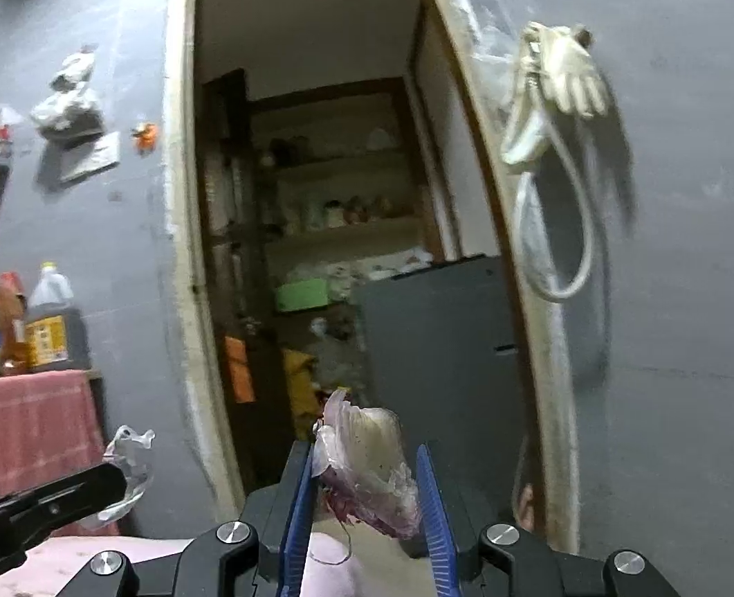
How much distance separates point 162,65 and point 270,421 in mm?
1304

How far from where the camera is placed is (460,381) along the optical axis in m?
1.18

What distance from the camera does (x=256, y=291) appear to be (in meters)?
1.66

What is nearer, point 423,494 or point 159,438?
point 423,494

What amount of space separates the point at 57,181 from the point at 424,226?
164.2 cm

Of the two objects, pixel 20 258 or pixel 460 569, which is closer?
pixel 460 569

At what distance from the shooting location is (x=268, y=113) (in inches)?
86.89

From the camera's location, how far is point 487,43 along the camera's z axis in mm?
844

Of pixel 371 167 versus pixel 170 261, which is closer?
pixel 170 261

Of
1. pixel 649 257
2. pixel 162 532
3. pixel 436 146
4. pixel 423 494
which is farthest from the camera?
pixel 436 146

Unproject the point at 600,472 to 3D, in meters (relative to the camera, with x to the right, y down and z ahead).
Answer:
(0.522, 0.371, 0.782)

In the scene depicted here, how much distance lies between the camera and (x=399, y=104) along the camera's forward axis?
2.15m

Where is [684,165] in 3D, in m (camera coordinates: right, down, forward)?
(0.463, -0.210, 0.475)

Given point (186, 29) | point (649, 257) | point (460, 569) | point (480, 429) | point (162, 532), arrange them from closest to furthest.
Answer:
point (460, 569) → point (649, 257) → point (162, 532) → point (186, 29) → point (480, 429)

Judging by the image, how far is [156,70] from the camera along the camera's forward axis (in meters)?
0.86

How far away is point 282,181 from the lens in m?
2.17

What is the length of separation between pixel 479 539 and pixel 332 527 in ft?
5.38

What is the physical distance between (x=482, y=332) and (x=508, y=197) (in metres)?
0.46

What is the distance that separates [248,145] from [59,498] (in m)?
1.84

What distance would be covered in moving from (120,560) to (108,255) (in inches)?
36.50

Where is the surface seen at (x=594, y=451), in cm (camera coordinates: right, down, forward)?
(49.9, 31.9, 78.8)

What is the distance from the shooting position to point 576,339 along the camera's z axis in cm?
81.2

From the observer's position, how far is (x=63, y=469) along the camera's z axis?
1.839 ft
